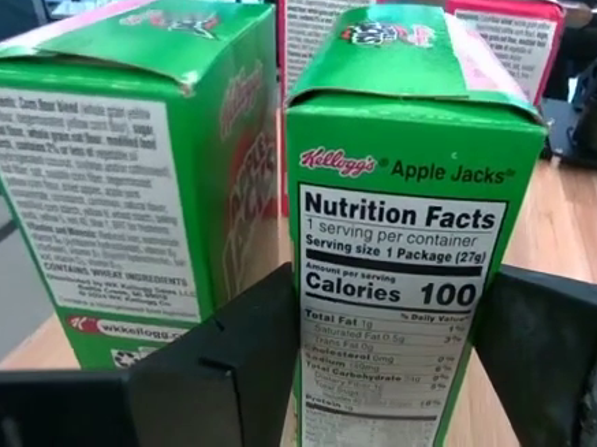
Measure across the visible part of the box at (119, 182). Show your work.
Real span ≈ 7.0 cm
Endpoints: (17, 221), (273, 126)
Span in the image = √((273 - 17)² + (221 - 126)²) = 273 px
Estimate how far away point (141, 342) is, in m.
0.11
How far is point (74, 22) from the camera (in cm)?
9.2
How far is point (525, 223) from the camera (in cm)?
51.5
